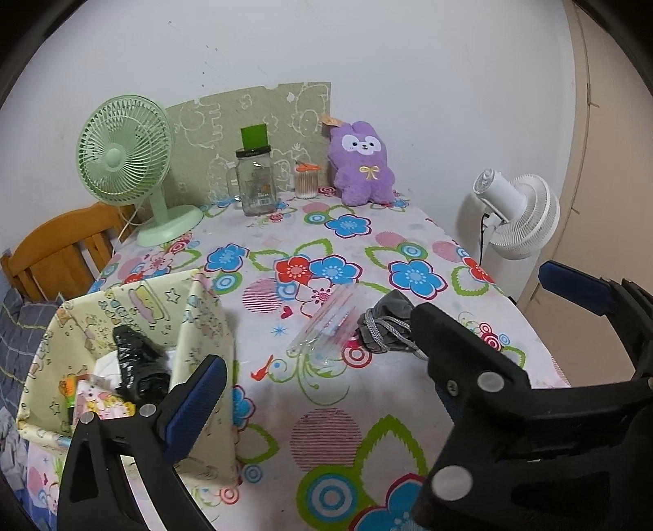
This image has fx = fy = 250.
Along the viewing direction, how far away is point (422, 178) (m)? I'd estimate 0.652m.
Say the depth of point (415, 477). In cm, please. Somewhere near 14.2cm.
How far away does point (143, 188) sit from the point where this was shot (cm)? About 33.8cm.
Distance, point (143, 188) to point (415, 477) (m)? Straight line: 0.553m.
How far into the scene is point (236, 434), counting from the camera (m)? Roughly 0.172m.
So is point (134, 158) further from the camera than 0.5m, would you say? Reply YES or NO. NO.
